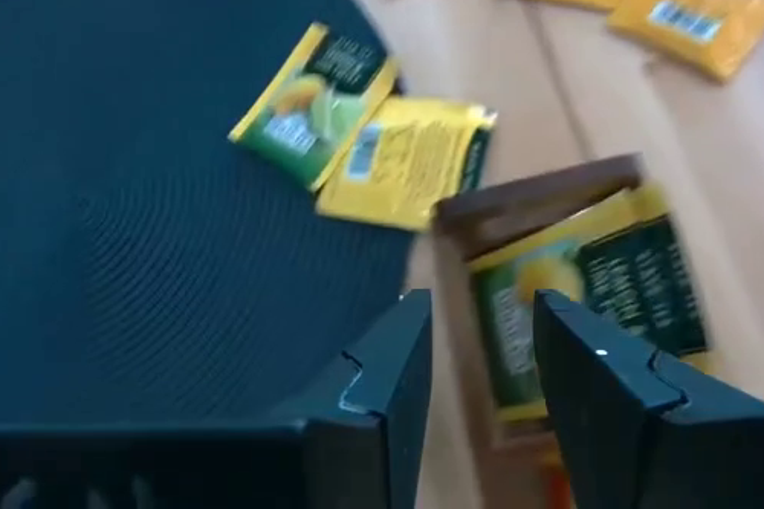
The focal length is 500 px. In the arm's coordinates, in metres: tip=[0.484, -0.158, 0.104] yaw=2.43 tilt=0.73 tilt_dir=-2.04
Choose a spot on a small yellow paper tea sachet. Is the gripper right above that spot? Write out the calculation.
Small yellow paper tea sachet: pixel (414, 158)
Going straight down, the gripper lands at: (516, 351)
Error right in the picture ≈ -0.044 m
Error up in the picture ≈ 0.091 m
Picture right, in the arm's axes = (cos(yaw), sin(yaw)) = (cos(2.43), sin(2.43)) = (-0.757, 0.653)
Picture up, in the arm's axes = (-sin(yaw), cos(yaw)) = (-0.653, -0.757)
Move = error right * picture right + error up * picture up = -0.044 * (-0.757, 0.653) + 0.091 * (-0.653, -0.757) = (-0.026, -0.098) m
Goal = tip + move = (0.484, -0.158) + (-0.026, -0.098) = (0.458, -0.256) m
Length of the move = sqrt((-0.026)^2 + (-0.098)^2) = 0.101 m
Lined up (within 0.02 m)? 0.101 >= 0.02, so no
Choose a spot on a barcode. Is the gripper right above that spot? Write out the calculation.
Barcode: pixel (670, 17)
Going straight down, the gripper lands at: (516, 351)
Error right in the picture ≈ 0.079 m
Error up in the picture ≈ 0.158 m
Picture right, in the arm's axes = (cos(yaw), sin(yaw)) = (cos(2.43), sin(2.43)) = (-0.757, 0.653)
Picture up, in the arm's axes = (-sin(yaw), cos(yaw)) = (-0.653, -0.757)
Move = error right * picture right + error up * picture up = 0.079 * (-0.757, 0.653) + 0.158 * (-0.653, -0.757) = (-0.163, -0.068) m
Goal = tip + move = (0.484, -0.158) + (-0.163, -0.068) = (0.321, -0.226) m
Length of the move = sqrt((-0.163)^2 + (-0.068)^2) = 0.177 m
Lined up (within 0.02 m)? 0.177 >= 0.02, so no
